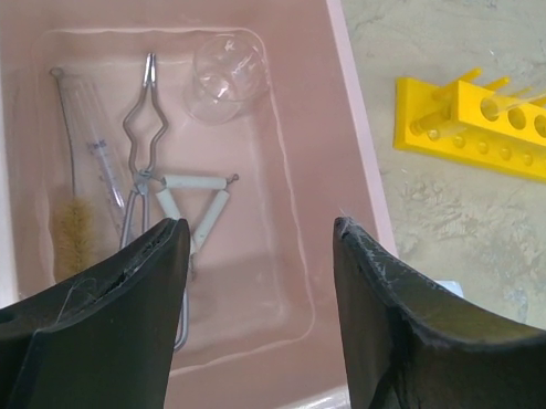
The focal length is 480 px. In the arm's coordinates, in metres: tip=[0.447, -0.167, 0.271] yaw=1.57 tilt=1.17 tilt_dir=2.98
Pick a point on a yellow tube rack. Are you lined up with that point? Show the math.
Yellow tube rack: at (464, 124)
Going straight down, the gripper lands at: (158, 272)
Offset right in the picture ≈ 0.234 m
Offset up in the picture ≈ 0.122 m
Picture right, in the arm's axes = (cos(yaw), sin(yaw)) = (cos(1.57), sin(1.57)) = (0.001, 1.000)
Picture up, in the arm's axes = (-sin(yaw), cos(yaw)) = (-1.000, 0.001)
Move = offset right · picture right + offset up · picture up = 0.234 · (0.001, 1.000) + 0.122 · (-1.000, 0.001) = (-0.122, 0.234) m
New position = tip + move = (0.447, -0.167) + (-0.122, 0.234) = (0.325, 0.067) m
Length of the move = √((-0.122)² + 0.234²) = 0.264 m
Lined up (within 0.02 m)? 0.264 ≥ 0.02, so no
